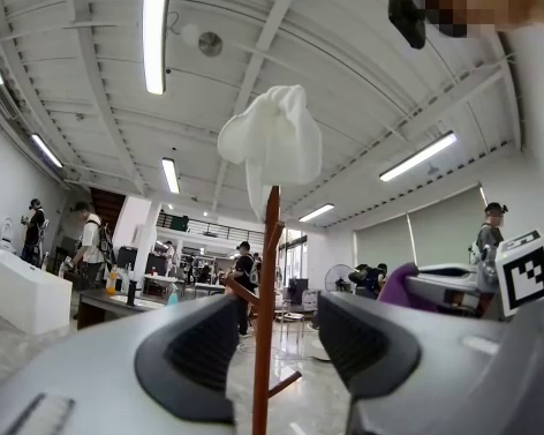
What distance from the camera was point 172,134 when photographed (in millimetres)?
2209

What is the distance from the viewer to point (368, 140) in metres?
2.069

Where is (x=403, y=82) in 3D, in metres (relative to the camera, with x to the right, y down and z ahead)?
(1.328, -1.364, 1.198)

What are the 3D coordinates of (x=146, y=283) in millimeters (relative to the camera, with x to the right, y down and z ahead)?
(-2767, 1470, 3296)

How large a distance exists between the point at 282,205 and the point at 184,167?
237.0 centimetres

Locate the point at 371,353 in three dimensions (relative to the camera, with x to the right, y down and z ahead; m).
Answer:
(0.046, 0.064, 0.063)

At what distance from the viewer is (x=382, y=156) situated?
2.194 m

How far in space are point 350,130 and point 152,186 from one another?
14.169 ft

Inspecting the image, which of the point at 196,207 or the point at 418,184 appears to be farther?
the point at 196,207

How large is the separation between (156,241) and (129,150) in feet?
7.046

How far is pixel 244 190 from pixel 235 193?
0.815ft

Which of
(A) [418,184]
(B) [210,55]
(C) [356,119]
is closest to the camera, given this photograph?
(B) [210,55]

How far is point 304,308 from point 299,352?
1.869 meters

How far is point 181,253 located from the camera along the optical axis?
3887 millimetres

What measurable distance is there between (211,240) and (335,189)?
3087 millimetres

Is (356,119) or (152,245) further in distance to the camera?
(152,245)

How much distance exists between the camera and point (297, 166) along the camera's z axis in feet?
1.160

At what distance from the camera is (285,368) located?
171.8 centimetres

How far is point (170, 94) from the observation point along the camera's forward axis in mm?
1593

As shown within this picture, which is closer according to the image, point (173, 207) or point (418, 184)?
point (418, 184)

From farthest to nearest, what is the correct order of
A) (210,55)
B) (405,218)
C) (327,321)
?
1. (405,218)
2. (210,55)
3. (327,321)

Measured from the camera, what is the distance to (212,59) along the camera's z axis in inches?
48.96

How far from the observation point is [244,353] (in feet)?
6.616
